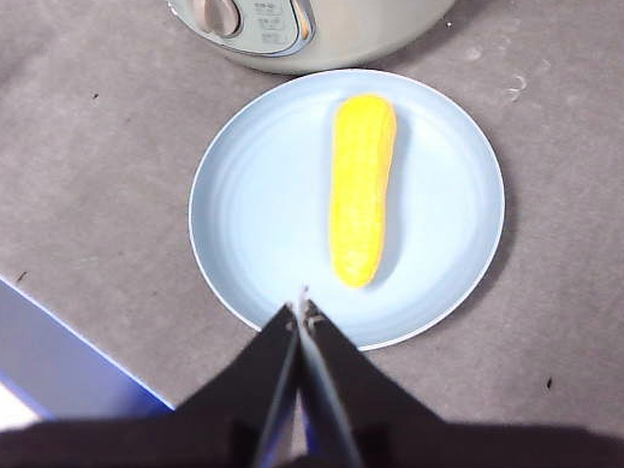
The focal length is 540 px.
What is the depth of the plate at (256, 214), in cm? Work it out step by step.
Real size: about 19.9 cm
Opposite edges: (195, 177), (501, 235)
Size in pixels = sqrt((501 - 195)^2 + (235 - 177)^2) = 311 px
Distance from the camera = focal length * real size / size in pixels = 540 * 19.9 / 311 = 34.6 cm
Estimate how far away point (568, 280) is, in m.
0.320
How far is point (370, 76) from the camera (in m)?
0.381
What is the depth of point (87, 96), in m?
0.449
